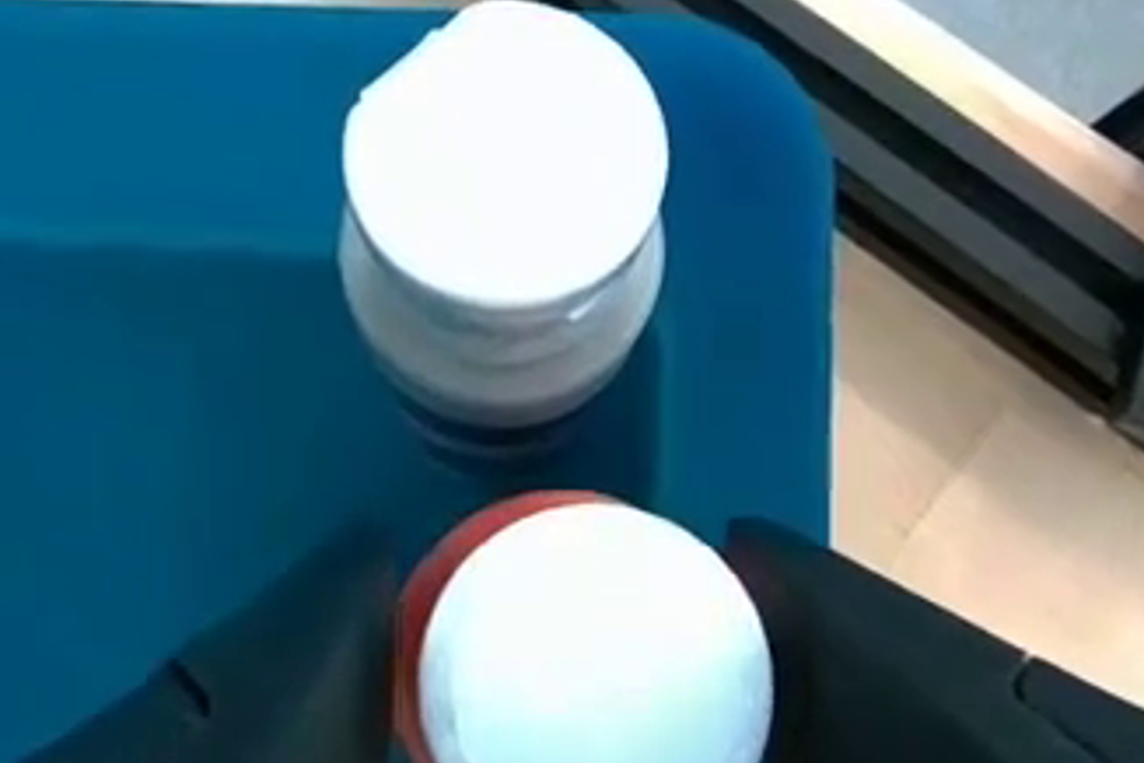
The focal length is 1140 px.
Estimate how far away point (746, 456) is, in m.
0.13
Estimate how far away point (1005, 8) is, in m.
1.12
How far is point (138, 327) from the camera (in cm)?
19.5
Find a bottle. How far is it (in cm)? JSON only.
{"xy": [502, 131], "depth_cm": 9.3}
